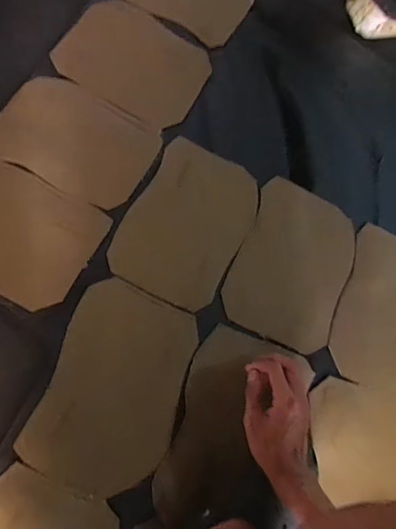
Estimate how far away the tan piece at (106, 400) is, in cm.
55.0
